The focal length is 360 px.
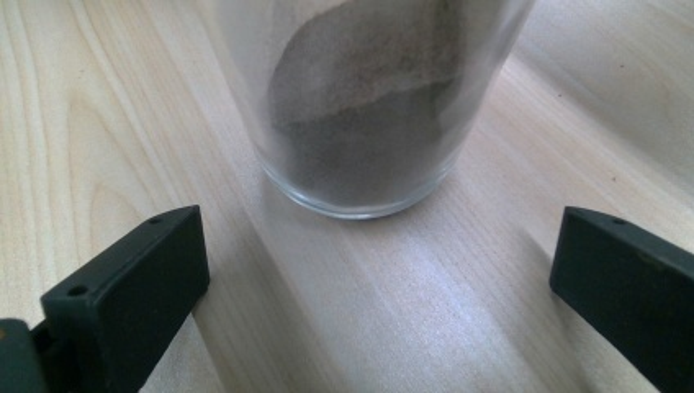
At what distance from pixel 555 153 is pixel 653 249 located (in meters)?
0.082

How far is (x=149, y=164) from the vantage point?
5.65 inches

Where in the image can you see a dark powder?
(367, 105)

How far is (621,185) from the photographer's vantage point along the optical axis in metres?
0.133

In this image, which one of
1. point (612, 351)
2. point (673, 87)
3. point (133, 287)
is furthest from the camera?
point (673, 87)

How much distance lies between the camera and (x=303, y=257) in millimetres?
126

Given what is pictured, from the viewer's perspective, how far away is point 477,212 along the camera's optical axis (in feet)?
0.435

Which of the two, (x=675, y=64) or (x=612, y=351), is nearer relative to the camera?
(x=612, y=351)

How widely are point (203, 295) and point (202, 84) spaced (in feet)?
0.318

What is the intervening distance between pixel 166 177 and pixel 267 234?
49 millimetres

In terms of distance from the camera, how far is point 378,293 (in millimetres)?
120

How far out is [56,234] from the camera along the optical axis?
130 millimetres

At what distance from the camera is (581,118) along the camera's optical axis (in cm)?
14.6

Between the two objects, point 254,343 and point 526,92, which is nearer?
point 254,343

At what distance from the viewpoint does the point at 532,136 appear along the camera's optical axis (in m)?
0.143

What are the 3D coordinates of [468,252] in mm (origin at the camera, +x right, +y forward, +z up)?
(43, 126, -20)

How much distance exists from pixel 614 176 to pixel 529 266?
5.2cm

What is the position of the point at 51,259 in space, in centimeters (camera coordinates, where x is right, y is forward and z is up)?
(-10.5, 12.6, -2.3)
